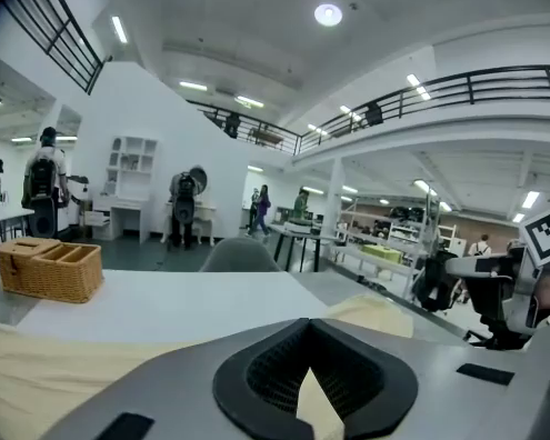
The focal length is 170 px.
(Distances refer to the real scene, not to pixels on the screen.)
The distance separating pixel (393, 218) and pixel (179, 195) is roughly 354 cm.
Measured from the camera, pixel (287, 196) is 699 cm away.
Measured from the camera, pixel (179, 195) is 274 cm away.
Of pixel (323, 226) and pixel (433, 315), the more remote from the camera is pixel (323, 226).
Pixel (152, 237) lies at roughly 315 cm from the camera.
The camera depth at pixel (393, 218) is 227 cm.
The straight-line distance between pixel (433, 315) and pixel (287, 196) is 621 cm.
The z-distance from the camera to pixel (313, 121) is 735 cm.
